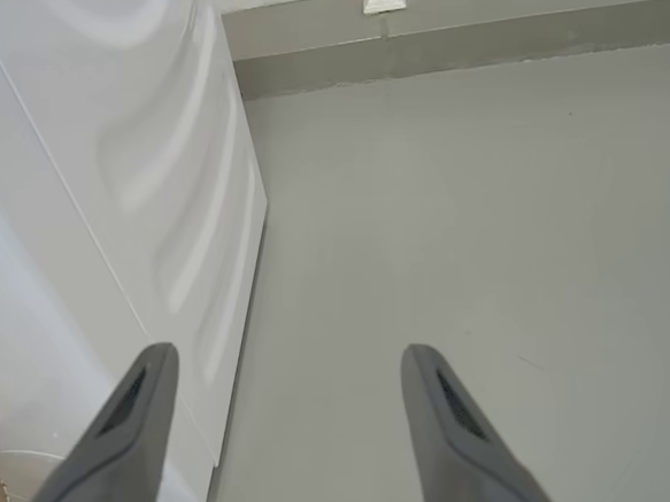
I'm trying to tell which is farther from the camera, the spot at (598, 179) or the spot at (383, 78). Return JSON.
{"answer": "spot at (383, 78)"}
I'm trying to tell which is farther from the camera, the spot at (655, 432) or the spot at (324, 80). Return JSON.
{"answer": "spot at (324, 80)"}
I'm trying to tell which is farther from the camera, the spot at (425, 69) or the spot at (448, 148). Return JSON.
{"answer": "spot at (425, 69)"}
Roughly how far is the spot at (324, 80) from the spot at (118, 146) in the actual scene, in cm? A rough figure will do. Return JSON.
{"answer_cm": 75}
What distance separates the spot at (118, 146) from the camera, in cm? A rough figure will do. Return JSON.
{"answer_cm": 37}
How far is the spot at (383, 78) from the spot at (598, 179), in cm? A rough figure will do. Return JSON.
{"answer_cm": 45}
